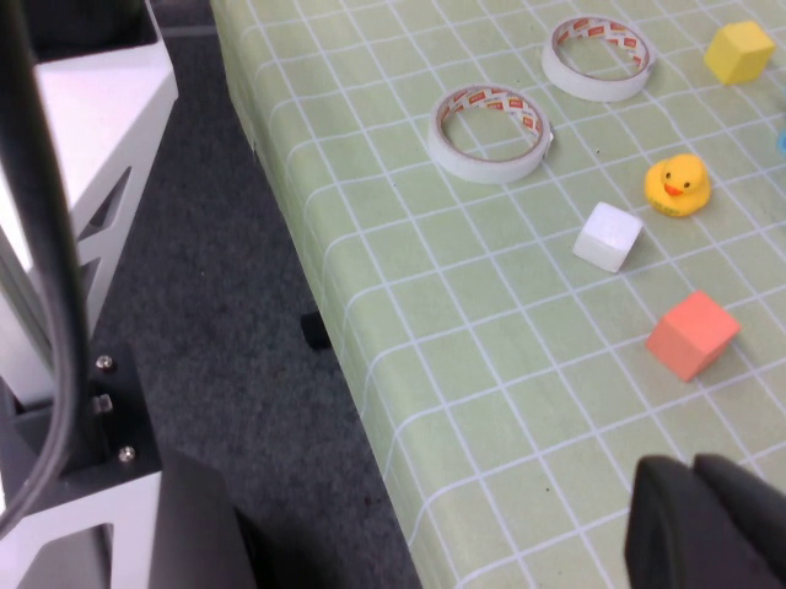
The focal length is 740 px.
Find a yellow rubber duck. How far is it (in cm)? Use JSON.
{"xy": [678, 187], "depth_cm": 53.4}
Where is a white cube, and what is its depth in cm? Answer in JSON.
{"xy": [609, 232], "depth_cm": 51.2}
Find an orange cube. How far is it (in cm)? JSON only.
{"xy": [689, 338], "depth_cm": 45.9}
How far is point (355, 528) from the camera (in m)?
1.09
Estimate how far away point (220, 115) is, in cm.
152.8
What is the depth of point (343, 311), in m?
0.53
